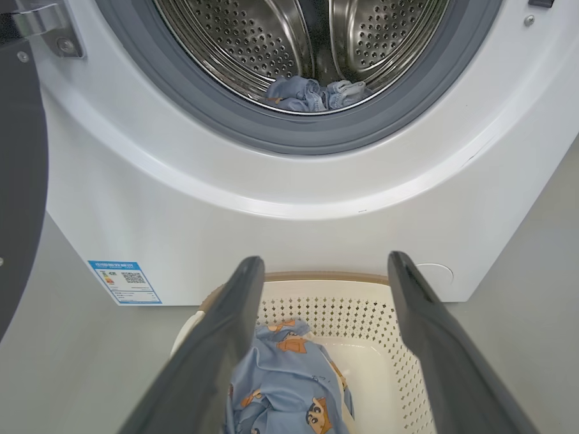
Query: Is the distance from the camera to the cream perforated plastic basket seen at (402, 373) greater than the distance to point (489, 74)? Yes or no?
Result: yes
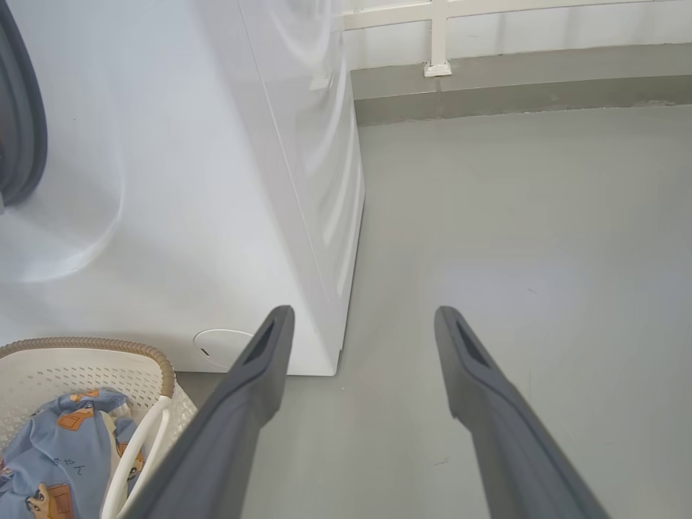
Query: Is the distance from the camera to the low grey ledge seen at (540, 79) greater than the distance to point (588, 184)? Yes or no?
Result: yes
